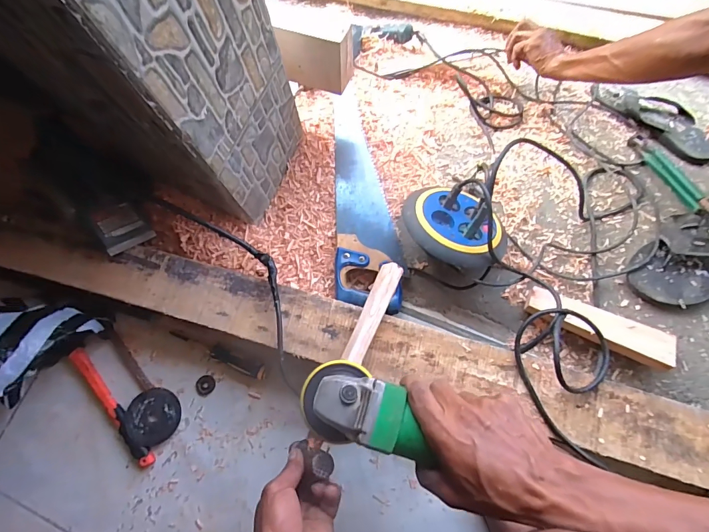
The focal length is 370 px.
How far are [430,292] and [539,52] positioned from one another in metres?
0.520

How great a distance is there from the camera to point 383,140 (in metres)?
0.709

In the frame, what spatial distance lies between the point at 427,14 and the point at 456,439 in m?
1.123

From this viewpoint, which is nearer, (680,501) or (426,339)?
(680,501)

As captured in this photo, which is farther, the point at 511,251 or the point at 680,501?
the point at 511,251

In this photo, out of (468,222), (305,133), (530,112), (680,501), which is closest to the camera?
(680,501)

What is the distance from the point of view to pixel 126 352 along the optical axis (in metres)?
0.604

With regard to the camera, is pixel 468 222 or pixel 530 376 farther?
pixel 468 222

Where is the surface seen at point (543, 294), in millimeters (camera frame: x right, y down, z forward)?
(287, 44, 568)

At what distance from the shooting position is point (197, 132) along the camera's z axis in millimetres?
425

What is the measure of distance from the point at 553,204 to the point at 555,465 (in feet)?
1.610

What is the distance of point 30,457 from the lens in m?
0.561

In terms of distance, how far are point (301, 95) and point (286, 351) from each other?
0.572 metres

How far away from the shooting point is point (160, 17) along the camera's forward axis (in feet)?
1.087

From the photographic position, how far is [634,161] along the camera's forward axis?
72.3 centimetres

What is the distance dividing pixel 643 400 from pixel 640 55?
506mm

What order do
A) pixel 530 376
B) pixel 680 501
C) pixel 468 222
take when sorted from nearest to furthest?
pixel 680 501
pixel 530 376
pixel 468 222

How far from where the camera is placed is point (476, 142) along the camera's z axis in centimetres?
74.1

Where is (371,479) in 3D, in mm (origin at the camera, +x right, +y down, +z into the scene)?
(25, 313, 536)

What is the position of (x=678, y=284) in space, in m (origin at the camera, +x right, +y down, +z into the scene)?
(0.499, 0.030, 0.583)

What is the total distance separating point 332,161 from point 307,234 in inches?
5.87

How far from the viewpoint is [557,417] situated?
46.3 cm

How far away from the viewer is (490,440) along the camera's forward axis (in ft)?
1.017
